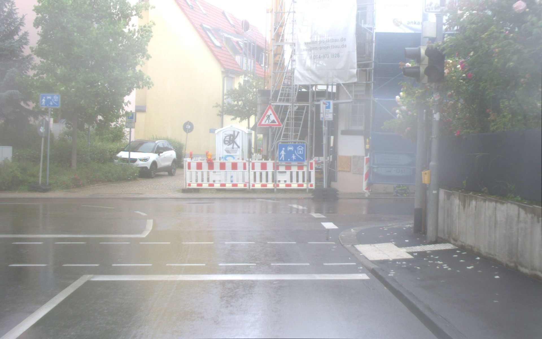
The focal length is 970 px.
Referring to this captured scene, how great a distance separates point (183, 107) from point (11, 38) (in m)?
21.3

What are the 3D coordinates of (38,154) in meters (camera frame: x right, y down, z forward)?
(-8.36, -0.42, 35.09)

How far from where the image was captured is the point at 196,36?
57578 mm

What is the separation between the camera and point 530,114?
12.7m

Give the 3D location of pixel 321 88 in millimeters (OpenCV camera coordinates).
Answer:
(1904, -2798, 35028)

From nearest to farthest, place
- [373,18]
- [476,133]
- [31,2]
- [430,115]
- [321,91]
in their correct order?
[476,133], [430,115], [373,18], [321,91], [31,2]

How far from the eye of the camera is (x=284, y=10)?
39.2 metres

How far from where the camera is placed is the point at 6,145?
40722mm

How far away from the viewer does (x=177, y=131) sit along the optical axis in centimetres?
5807

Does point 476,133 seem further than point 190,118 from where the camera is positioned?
No

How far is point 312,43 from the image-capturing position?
3213 cm

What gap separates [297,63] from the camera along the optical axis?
34334mm

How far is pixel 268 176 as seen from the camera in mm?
31704

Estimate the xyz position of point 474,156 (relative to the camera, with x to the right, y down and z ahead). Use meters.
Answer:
(2.97, -0.14, 13.98)

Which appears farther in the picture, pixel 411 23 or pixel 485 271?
pixel 411 23

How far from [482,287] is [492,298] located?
76 cm

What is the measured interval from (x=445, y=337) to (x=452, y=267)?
426 centimetres

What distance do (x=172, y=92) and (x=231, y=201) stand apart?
2723cm

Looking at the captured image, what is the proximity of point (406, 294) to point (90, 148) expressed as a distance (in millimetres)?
29786

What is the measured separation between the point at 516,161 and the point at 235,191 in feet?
70.0

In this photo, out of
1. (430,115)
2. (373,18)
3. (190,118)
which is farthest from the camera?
(190,118)

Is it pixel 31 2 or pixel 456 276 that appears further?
pixel 31 2

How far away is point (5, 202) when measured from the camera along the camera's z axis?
108 feet
